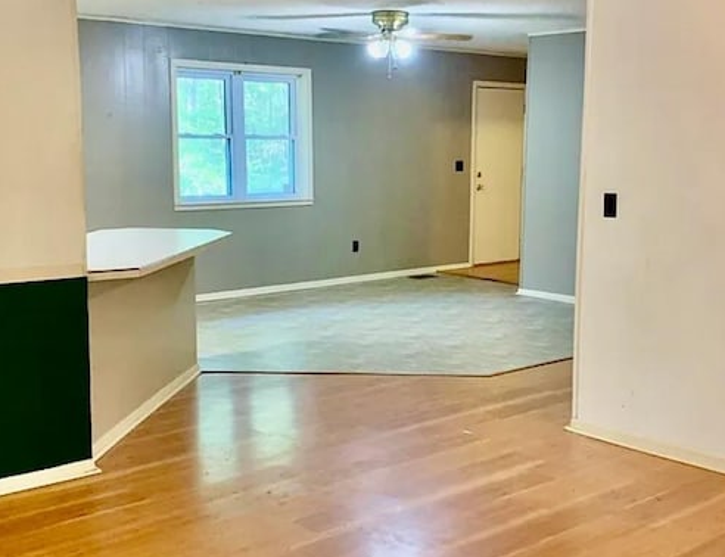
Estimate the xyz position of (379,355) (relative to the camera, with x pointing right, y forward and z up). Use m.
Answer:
(0.11, 5.69, -0.48)

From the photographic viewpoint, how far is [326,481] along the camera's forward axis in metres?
3.58

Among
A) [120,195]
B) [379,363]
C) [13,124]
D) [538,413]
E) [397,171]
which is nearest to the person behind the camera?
[13,124]

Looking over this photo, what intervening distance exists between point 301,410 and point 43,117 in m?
1.89

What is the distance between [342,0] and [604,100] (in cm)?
252

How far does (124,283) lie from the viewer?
13.5 feet

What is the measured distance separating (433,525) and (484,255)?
22.2 feet

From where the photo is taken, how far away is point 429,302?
7.53 m

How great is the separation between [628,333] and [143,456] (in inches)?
84.1

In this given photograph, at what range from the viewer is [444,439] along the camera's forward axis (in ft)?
13.4

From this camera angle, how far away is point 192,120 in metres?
7.53

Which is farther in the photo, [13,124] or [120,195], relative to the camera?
[120,195]

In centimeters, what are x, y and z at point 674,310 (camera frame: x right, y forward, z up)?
(129, 372, -13)

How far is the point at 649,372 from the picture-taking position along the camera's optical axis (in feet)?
12.6

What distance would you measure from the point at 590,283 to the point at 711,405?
2.42ft

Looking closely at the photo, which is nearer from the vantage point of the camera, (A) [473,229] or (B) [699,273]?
(B) [699,273]

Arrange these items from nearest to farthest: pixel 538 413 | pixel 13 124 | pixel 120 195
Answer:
pixel 13 124 < pixel 538 413 < pixel 120 195

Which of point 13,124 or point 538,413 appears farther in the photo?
point 538,413

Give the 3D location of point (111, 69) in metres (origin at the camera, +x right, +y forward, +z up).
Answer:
(-1.86, 6.88, 1.55)

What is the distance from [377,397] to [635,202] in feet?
5.60

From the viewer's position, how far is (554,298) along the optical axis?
7.63m

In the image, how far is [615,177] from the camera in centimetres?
389

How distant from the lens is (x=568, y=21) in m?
6.73
